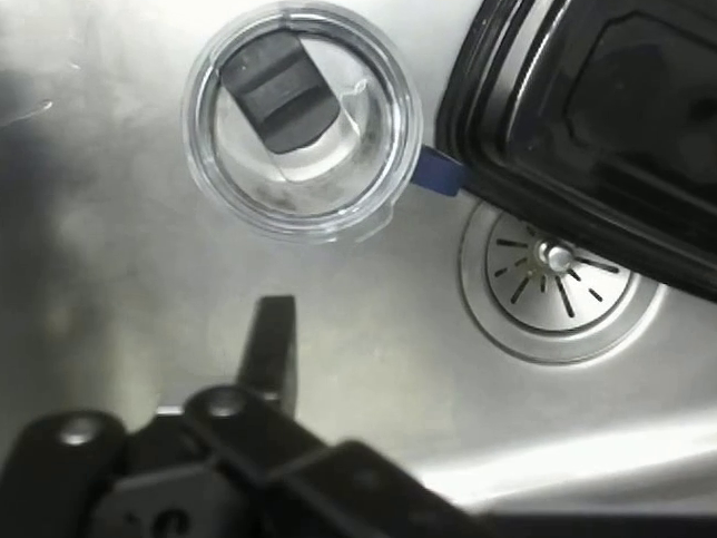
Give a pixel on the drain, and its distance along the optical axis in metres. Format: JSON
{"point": [567, 291], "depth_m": 0.446}
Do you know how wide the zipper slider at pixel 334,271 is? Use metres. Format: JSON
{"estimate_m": null}
